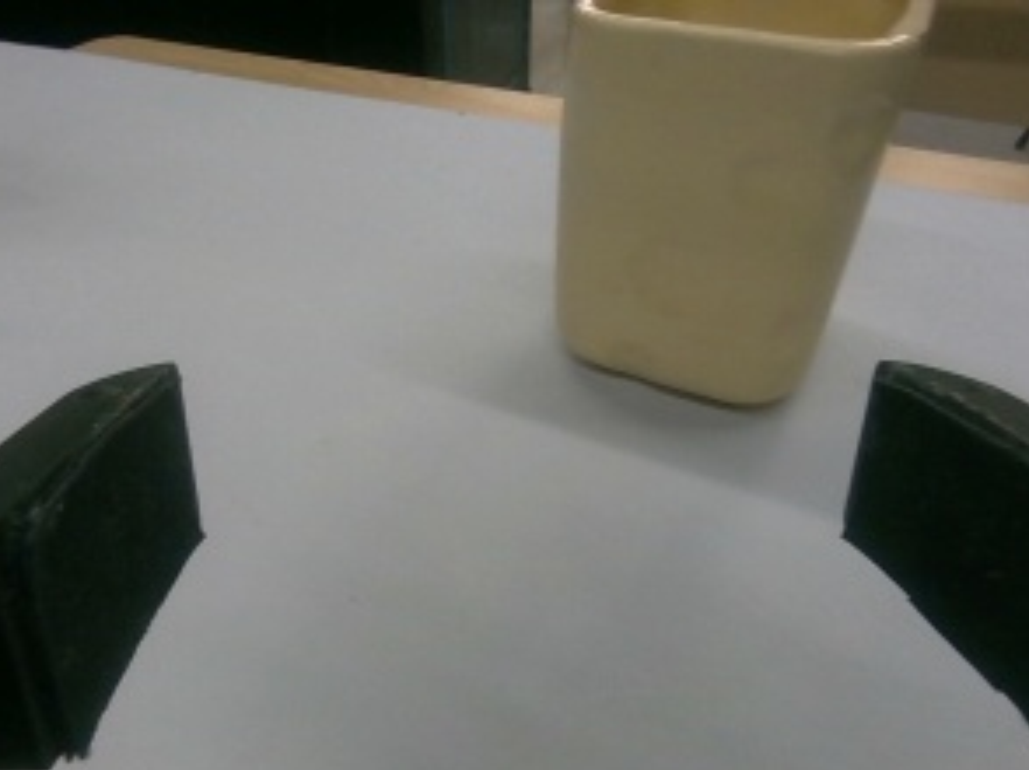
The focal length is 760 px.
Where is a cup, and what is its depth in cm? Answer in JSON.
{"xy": [733, 96], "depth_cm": 18.0}
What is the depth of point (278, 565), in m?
0.204
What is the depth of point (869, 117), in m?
0.175
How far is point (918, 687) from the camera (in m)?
0.170
